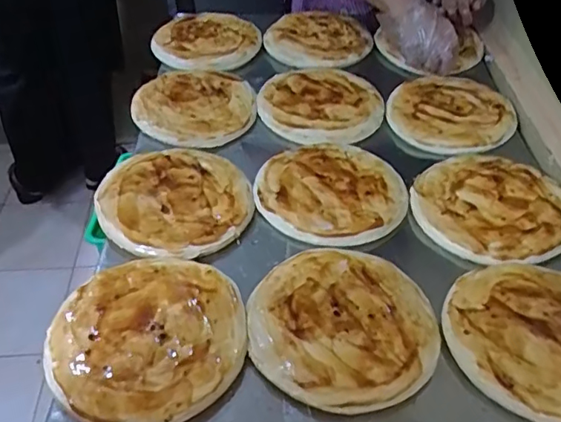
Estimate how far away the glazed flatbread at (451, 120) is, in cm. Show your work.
Endpoints: (386, 115), (516, 115)
Real span: about 21.1 cm
Span in pixels = 516 - 386 = 130 px
Focal length: about 540 px
Distance from the camera = focal length * real span / span in pixels = 540 * 21.1 / 130 = 87.6 cm
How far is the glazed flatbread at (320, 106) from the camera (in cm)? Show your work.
Endpoints: (257, 108), (385, 106)
Real span: about 20.9 cm
Span in pixels = sqrt((385 - 257)^2 + (108 - 106)^2) = 128 px
Distance from the camera = focal length * real span / span in pixels = 540 * 20.9 / 128 = 88.2 cm
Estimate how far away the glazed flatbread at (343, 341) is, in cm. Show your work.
Endpoints: (247, 334), (440, 334)
Real span: about 20.5 cm
Span in pixels = 440 - 247 = 193 px
Distance from the camera = focal length * real span / span in pixels = 540 * 20.5 / 193 = 57.4 cm
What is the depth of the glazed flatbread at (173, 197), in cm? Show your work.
Endpoints: (94, 203), (254, 203)
Real span: about 21.3 cm
Span in pixels = 254 - 94 = 160 px
Distance from the camera = focal length * real span / span in pixels = 540 * 21.3 / 160 = 71.9 cm
